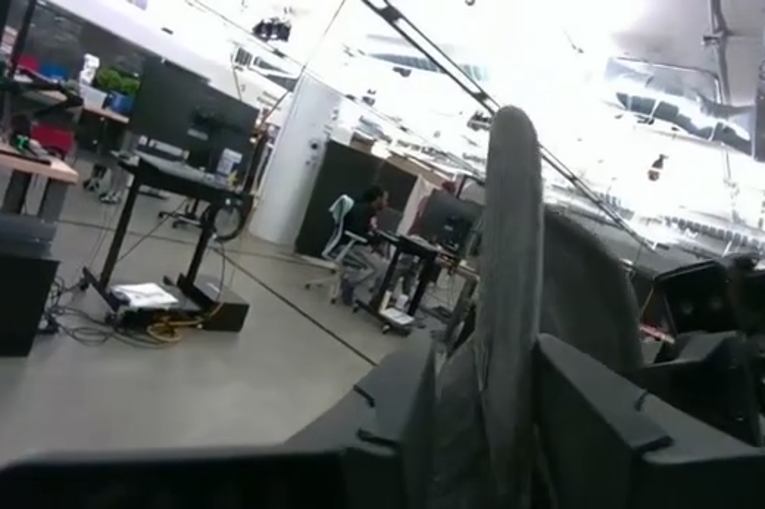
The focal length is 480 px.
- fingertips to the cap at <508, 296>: 1.9 centimeters
